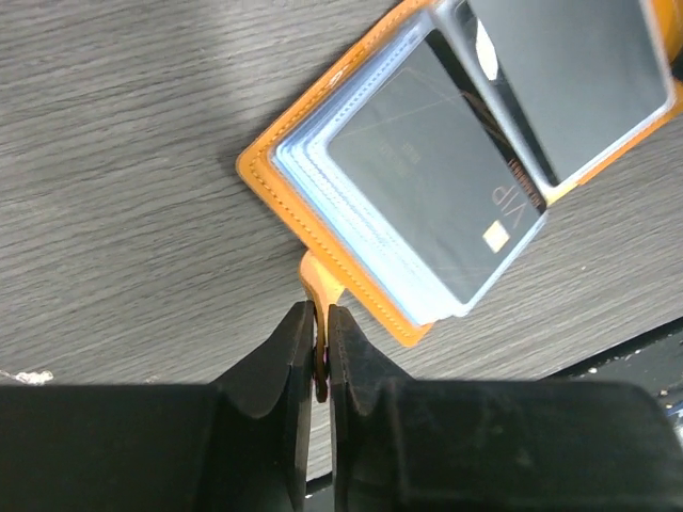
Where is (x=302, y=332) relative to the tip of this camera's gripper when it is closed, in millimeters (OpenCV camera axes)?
(-2, 1, -30)

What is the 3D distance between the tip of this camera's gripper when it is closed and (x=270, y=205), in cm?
3.9

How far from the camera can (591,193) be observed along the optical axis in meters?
0.210

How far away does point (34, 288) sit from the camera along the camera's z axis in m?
0.145

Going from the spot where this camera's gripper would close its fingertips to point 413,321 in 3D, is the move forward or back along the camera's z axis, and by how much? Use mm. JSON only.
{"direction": "forward", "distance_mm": 30}

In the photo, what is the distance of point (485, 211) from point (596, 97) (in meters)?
0.058

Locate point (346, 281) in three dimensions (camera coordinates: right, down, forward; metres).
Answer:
(0.002, 0.009, 0.165)

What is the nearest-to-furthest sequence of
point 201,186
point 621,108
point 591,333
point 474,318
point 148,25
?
point 148,25 < point 201,186 < point 621,108 < point 474,318 < point 591,333

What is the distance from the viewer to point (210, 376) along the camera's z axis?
178mm

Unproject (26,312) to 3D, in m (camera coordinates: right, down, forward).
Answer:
(-0.104, 0.018, 0.147)

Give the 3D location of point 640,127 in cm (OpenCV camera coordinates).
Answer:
(11.4, -4.9, 17.8)

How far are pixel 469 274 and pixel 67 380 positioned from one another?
0.150 metres

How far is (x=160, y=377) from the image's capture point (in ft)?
0.561

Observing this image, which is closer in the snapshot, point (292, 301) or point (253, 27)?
point (253, 27)

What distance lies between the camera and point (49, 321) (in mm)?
150

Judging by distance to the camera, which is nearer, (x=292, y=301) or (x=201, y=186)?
(x=201, y=186)

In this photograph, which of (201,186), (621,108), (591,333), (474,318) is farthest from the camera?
(591,333)

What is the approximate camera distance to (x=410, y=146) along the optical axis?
0.149m

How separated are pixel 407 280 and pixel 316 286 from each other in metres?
0.033

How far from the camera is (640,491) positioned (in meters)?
0.030

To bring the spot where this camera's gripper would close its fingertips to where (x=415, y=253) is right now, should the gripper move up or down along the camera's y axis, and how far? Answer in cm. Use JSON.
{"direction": "up", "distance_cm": 2.0}

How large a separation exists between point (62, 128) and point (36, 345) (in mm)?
73

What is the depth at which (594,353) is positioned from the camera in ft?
0.828

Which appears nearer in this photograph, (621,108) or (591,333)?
(621,108)

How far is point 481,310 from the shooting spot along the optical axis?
213 millimetres

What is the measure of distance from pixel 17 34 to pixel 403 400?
0.144 metres

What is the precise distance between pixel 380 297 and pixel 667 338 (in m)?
0.202
